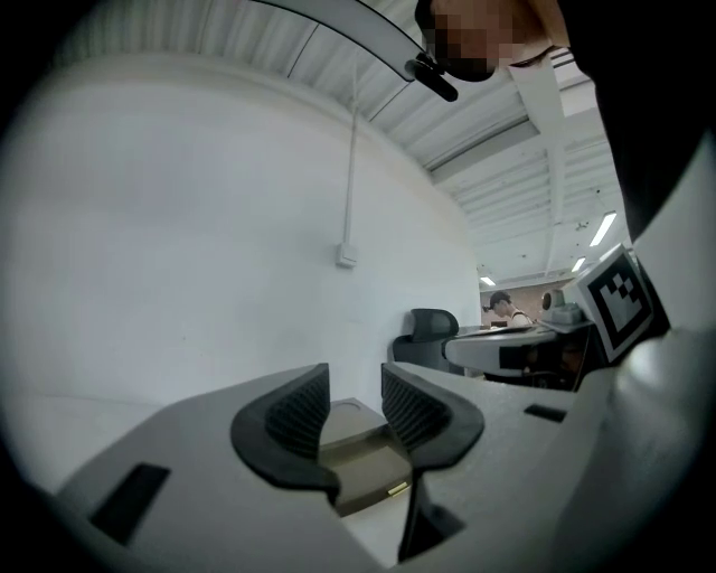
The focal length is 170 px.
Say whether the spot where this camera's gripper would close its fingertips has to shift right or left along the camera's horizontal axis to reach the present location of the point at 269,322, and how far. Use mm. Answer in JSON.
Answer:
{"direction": "left", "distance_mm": 282}

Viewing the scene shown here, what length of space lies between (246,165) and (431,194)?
1493 mm

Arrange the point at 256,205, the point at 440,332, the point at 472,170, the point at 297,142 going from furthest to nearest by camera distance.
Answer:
the point at 472,170 > the point at 440,332 > the point at 297,142 > the point at 256,205

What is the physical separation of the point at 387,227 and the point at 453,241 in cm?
103.0

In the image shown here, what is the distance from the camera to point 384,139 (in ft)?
3.572

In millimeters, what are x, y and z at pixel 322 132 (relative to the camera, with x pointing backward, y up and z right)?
(-719, 817, -186)

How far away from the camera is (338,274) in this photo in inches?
26.04

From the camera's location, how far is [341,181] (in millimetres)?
745

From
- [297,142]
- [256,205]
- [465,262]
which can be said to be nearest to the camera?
[256,205]

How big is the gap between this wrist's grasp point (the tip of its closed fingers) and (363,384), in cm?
66.2

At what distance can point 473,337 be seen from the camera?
13.0 centimetres

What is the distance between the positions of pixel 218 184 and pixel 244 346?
53.5 centimetres

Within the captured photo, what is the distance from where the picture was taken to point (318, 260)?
0.617 meters

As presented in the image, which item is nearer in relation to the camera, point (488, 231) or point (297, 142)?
point (297, 142)

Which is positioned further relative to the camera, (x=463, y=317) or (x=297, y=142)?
(x=463, y=317)

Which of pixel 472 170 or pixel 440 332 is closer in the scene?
pixel 440 332

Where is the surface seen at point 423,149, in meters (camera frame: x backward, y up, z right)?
(-1.260, 1.249, 0.615)

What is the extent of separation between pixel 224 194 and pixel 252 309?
0.394 meters

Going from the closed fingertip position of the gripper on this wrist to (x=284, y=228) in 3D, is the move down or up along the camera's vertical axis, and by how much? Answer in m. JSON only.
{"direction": "up", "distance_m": 0.246}

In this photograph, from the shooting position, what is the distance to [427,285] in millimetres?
1071

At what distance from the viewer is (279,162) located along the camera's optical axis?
1.833 ft

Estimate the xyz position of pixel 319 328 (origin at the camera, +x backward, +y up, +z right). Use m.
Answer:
(-0.580, -0.161, -0.135)

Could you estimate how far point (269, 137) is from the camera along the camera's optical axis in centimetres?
53.5

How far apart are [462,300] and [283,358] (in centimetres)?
158.8

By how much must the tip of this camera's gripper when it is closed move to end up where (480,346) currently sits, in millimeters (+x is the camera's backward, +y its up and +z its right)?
(-5, 2, 92)

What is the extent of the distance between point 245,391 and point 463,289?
72.00 inches

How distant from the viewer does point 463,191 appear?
5.673ft
